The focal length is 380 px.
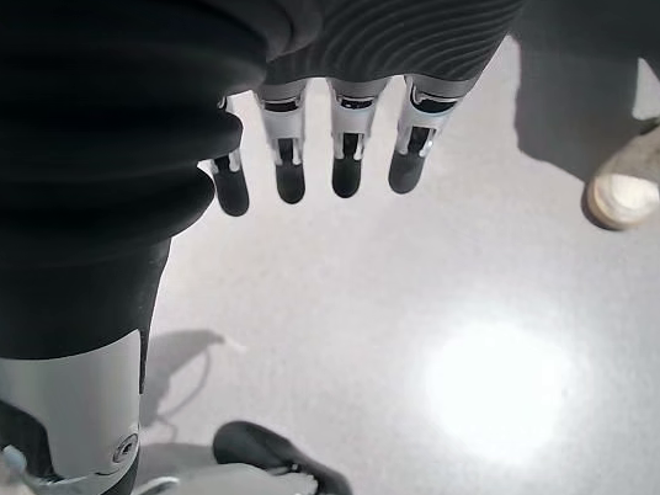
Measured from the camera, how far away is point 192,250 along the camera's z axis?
0.613 meters

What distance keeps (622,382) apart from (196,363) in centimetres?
59.4

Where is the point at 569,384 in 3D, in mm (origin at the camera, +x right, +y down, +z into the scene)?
(325, 187, 523)

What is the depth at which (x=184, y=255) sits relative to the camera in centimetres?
61.2

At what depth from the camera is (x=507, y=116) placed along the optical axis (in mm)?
652

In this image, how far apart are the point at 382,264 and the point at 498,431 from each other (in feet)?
0.893

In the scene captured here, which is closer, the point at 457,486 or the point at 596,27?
the point at 457,486

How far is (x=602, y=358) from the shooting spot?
53.1 centimetres

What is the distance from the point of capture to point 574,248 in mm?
580

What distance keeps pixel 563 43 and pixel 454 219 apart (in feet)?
1.296

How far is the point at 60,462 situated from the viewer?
2.41 inches

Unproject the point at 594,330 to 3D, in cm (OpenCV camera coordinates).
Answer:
(37.1, 11.7, 54.4)

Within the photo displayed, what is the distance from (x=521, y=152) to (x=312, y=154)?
1.129 feet

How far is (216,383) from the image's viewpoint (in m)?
0.549

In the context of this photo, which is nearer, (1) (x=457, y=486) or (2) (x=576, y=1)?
(1) (x=457, y=486)

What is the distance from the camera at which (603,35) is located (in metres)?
0.688

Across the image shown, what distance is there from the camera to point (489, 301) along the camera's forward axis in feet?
1.845

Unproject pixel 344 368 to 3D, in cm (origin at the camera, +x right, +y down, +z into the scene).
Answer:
(2.0, 17.5, 54.4)

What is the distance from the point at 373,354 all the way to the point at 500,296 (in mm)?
205

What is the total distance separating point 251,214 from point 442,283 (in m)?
0.322
